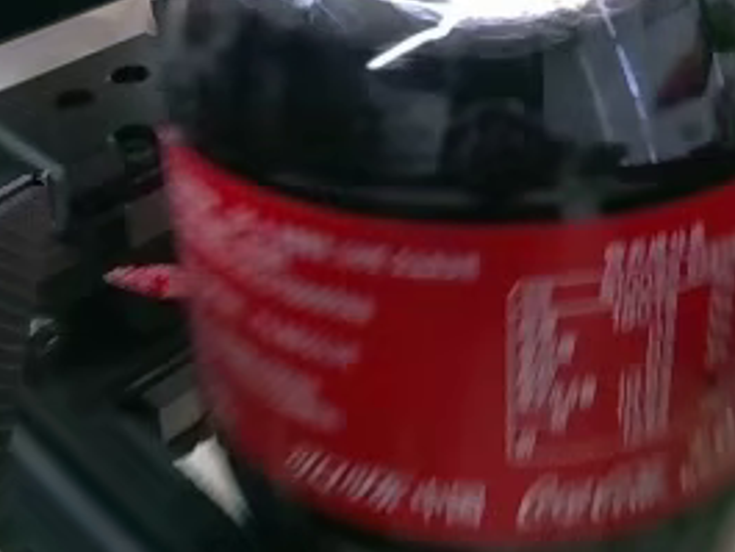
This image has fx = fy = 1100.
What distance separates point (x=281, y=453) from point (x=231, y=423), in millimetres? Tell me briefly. roughly 7 mm
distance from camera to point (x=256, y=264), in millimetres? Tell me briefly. Roughly 86 mm from the viewpoint.
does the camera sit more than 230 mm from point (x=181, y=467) no
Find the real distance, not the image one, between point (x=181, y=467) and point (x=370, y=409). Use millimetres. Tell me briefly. Approximately 37 mm.
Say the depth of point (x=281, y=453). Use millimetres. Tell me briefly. The depth is 95 mm.
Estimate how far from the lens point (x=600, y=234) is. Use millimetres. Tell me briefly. The depth is 77 mm.
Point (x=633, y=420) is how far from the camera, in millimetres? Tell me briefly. It's roughly 87 mm from the lens.
